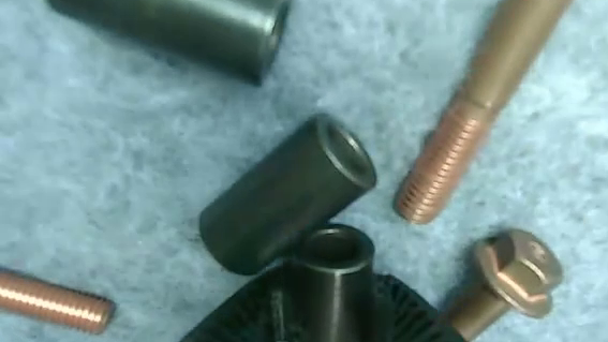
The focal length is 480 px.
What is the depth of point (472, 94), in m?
0.086
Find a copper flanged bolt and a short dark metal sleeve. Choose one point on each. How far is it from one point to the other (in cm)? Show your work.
Copper flanged bolt: at (520, 270), depth ~ 10.2 cm
Short dark metal sleeve: at (320, 168), depth ~ 8.7 cm
Offset across the image ~ 4.6 cm
Depth offset = 10.2 - 8.7 = 1.5 cm
Total distance = sqrt(offset across the image**2 + depth offset**2) = sqrt(4.6**2 + 1.5**2) = 4.8 cm
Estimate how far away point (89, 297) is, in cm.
12.2
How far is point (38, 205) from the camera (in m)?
0.111
